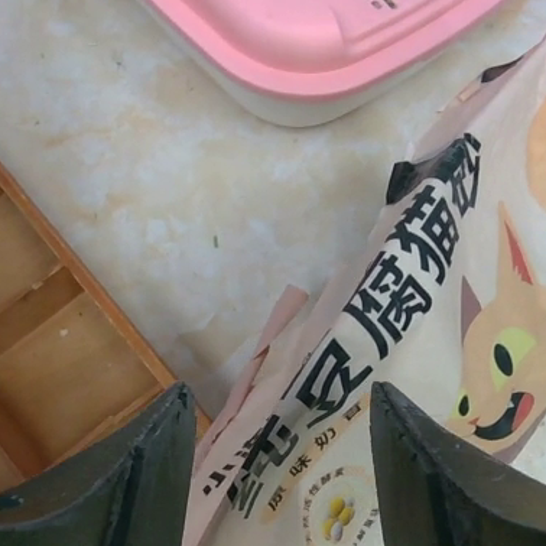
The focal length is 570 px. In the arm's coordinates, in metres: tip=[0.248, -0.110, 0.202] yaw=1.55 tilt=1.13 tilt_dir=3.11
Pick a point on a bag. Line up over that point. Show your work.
Bag: at (477, 301)
Where the gripper would land: (283, 401)
Offset right in the image ~ 0.069 m
Offset up in the image ~ 0.039 m
Image right, in the arm's axes = (cos(yaw), sin(yaw)) = (cos(1.55), sin(1.55)) = (0.021, 1.000)
Image up, in the arm's axes = (-sin(yaw), cos(yaw)) = (-1.000, 0.021)
Move = offset right * image right + offset up * image up = 0.069 * (0.021, 1.000) + 0.039 * (-1.000, 0.021) = (-0.038, 0.070) m
New position = tip + move = (0.248, -0.110) + (-0.038, 0.070) = (0.210, -0.040) m
Length of the move = sqrt((-0.038)**2 + 0.070**2) = 0.080 m
Lined up to begin with (within 0.02 m)? 0.080 >= 0.02, so no
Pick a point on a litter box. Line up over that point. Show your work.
Litter box: at (304, 49)
Where the gripper would land: (283, 401)
Offset right in the image ~ 0.012 m
Offset up in the image ~ 0.183 m
Image right, in the arm's axes = (cos(yaw), sin(yaw)) = (cos(1.55), sin(1.55)) = (0.021, 1.000)
Image up, in the arm's axes = (-sin(yaw), cos(yaw)) = (-1.000, 0.021)
Move = offset right * image right + offset up * image up = 0.012 * (0.021, 1.000) + 0.183 * (-1.000, 0.021) = (-0.183, 0.016) m
New position = tip + move = (0.248, -0.110) + (-0.183, 0.016) = (0.065, -0.094) m
Length of the move = sqrt((-0.183)**2 + 0.016**2) = 0.184 m
Lined up to begin with (within 0.02 m)? 0.184 >= 0.02, so no
